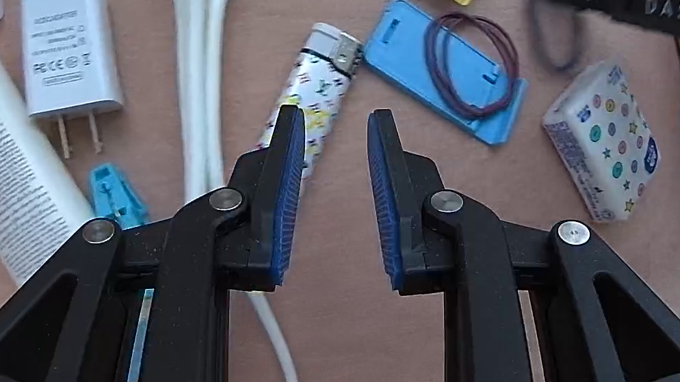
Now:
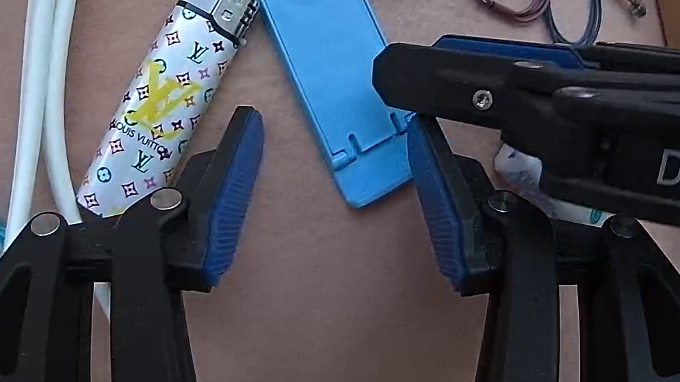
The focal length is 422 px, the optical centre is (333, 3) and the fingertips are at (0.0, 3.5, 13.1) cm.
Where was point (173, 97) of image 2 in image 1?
[308, 122]
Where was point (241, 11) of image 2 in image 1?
[352, 54]
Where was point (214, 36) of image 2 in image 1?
[334, 74]
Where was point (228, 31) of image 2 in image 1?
[344, 70]
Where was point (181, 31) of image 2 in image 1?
[309, 72]
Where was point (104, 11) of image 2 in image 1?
[236, 63]
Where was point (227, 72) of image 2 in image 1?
[344, 100]
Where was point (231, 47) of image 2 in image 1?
[347, 81]
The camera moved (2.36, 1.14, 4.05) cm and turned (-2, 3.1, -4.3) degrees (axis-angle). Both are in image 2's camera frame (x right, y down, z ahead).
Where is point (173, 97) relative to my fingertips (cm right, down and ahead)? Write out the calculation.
In image 1: (308, 122)
Lens distortion: too large to triangulate
Estimated depth ≈ 10.8 cm
Right of the camera ≈ -4.4 cm
Down from the camera ≈ 2.6 cm
Offset = (right, down, depth) - fingertips = (-4.4, 2.6, 10.8) - (0.0, 3.5, 13.1) = (-4.4, -0.9, -2.3) cm
Between the fingers? maybe
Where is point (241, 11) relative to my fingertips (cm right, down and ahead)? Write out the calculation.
In image 1: (352, 54)
Lens distortion: small
Without the rotation = (352, 54) rotated by (2, -3.1, 4.3) degrees = (326, 40)
Parallax in x = 326 - 241 = 85 px
Pixels from centre = 326 - 333 = -7 px
Depth = (focal length * move right - pixels from centre * move ahead) / parallax = (422 * 2.36 - (-7) * 4.05) / 85 = (995.92 - (-28.35)) / 85 = 1024.27 / 85 = 12.1 cm
Right of the camera = (x - centre x) * depth / focal length = (241 - 333) * 12.1 / 422 = -2.6 cm
Down from the camera = (y - centre y) * depth / focal length = (11 - 3) * 12.1 / 422 = 0.2 cm
Offset = (right, down, depth) - fingertips = (-2.6, 0.2, 12.1) - (0.0, 3.5, 13.1) = (-2.6, -3.3, -1.0) cm
Between the fingers? no
